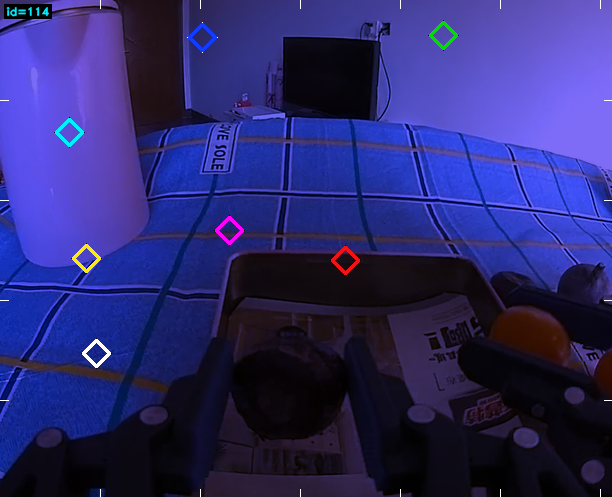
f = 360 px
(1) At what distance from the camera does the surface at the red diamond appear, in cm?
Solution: 21.0
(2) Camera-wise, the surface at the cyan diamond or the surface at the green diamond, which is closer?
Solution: surface at the cyan diamond
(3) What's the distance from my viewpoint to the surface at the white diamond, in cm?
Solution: 17.8
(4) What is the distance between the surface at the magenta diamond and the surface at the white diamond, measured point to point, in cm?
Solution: 16.1
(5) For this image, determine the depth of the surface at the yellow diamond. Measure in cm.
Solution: 25.9
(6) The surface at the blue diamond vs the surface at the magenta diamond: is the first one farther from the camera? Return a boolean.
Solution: True
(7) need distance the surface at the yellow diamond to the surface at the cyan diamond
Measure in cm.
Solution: 10.6
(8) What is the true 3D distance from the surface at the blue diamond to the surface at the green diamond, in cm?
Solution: 294.6
